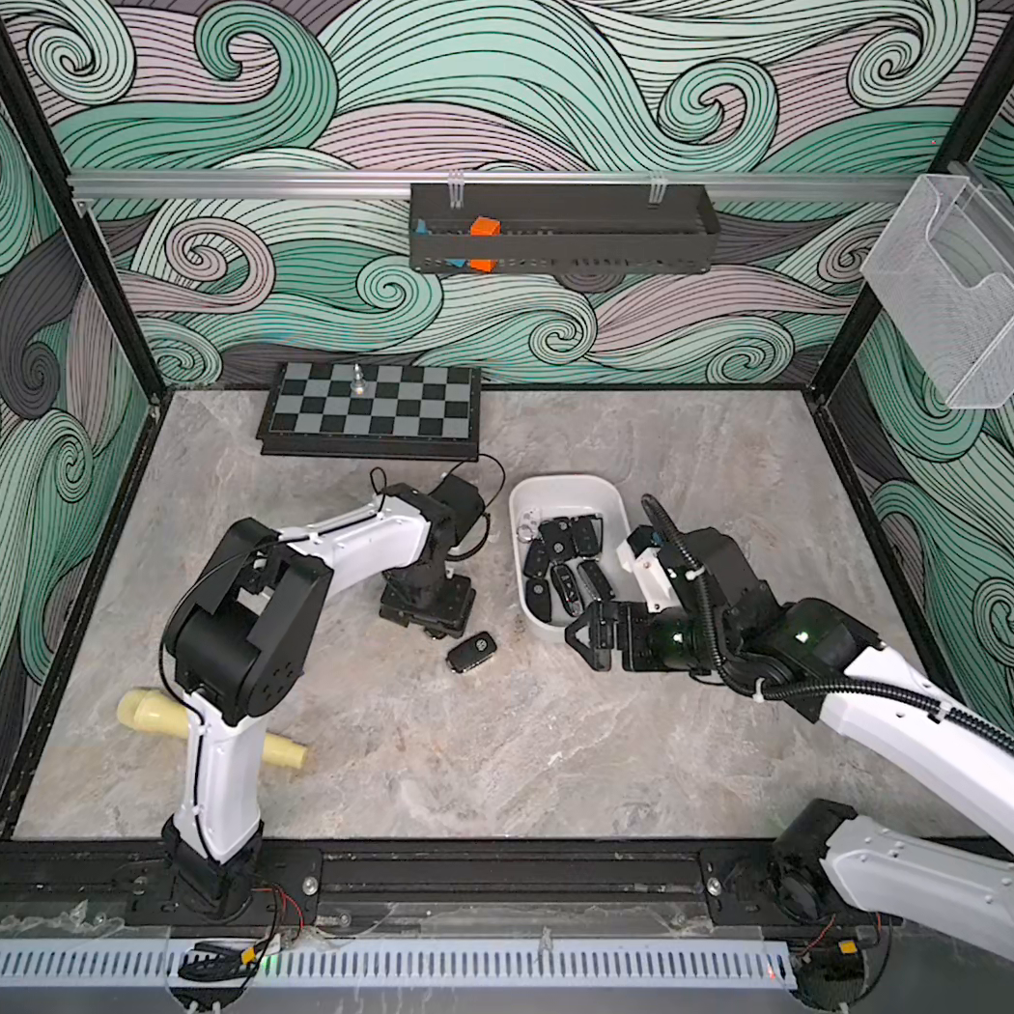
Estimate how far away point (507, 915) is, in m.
0.734
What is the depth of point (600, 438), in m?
1.162
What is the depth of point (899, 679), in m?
0.503
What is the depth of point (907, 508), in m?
1.057
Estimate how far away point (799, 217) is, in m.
1.031
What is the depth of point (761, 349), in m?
1.231
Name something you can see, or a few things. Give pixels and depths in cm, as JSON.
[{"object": "black chessboard", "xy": [313, 409], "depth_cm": 115.9}, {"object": "orange block in tray", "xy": [481, 226], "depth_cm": 88.6}]
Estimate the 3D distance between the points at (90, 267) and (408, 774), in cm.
85.3
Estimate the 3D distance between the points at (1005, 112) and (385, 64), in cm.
77.0
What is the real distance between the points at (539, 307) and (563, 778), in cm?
69.7
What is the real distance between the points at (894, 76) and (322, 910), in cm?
118.0
